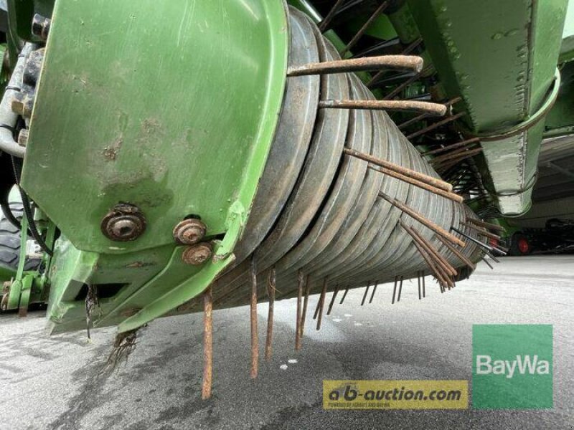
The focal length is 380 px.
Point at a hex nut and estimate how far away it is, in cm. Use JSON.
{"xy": [123, 223], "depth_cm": 26.6}
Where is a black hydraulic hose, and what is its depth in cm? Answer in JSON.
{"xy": [29, 208], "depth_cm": 53.8}
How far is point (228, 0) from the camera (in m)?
0.283
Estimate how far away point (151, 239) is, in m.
0.282
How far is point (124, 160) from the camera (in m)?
0.258
